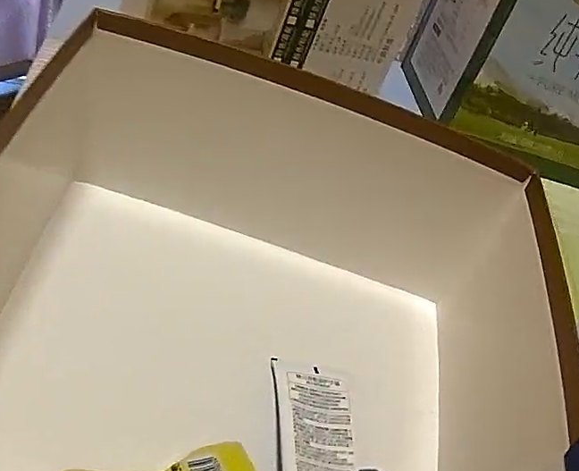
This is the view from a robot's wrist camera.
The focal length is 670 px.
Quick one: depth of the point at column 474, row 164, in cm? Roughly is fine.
33
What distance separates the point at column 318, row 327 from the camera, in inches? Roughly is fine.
14
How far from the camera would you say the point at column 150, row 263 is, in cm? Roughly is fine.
35
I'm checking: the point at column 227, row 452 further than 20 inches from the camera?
No
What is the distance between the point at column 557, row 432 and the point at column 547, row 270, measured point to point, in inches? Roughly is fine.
3
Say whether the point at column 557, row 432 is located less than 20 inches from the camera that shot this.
Yes
